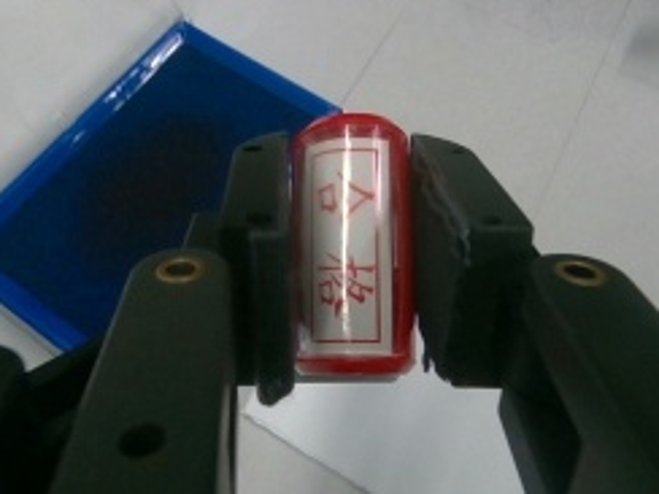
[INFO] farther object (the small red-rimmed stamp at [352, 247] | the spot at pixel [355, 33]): the spot at pixel [355, 33]
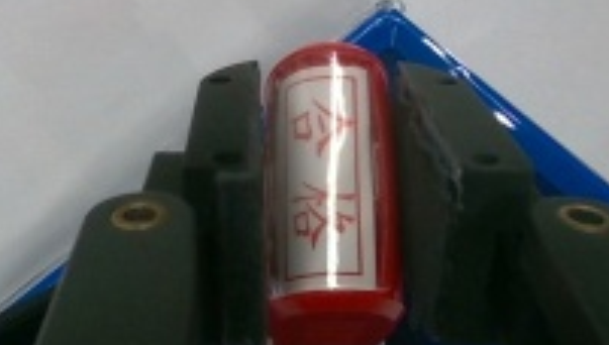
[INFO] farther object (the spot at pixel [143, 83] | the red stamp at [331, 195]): the spot at pixel [143, 83]
